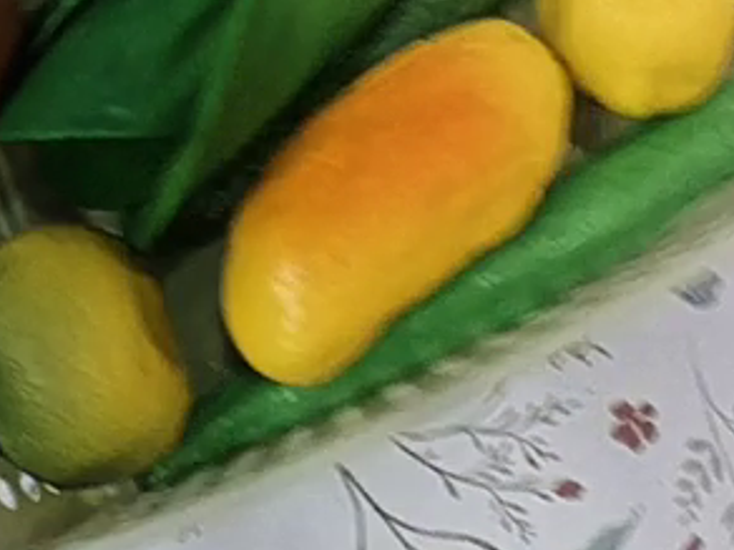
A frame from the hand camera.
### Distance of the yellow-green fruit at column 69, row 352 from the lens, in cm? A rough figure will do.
20 centimeters from the camera.

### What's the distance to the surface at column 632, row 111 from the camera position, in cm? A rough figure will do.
Roughly 24 centimeters.

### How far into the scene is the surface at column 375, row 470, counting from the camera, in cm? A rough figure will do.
The depth is 26 centimeters.

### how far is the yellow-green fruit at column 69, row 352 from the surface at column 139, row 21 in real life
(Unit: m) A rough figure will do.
About 0.09 meters, straight-line.

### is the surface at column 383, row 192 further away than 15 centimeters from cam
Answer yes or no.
Yes

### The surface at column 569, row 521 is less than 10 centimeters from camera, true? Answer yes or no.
No

